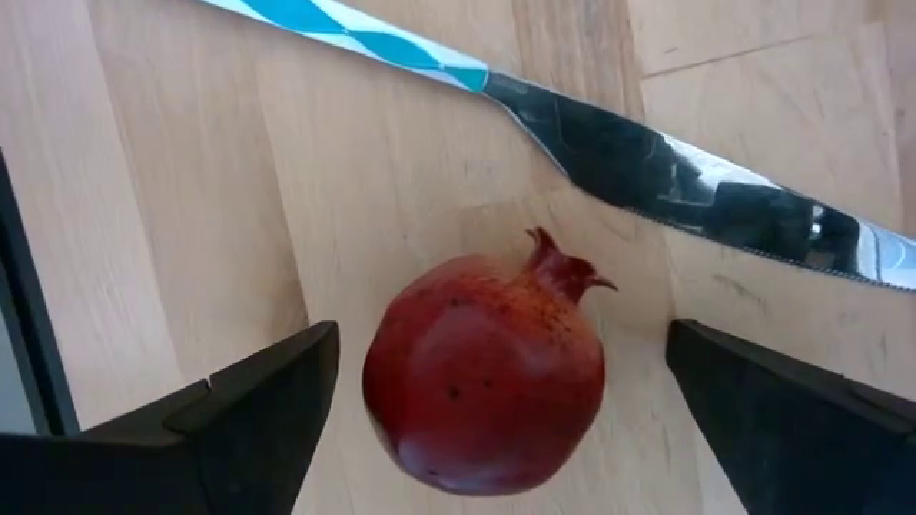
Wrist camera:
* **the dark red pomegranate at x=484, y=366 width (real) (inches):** 1.7
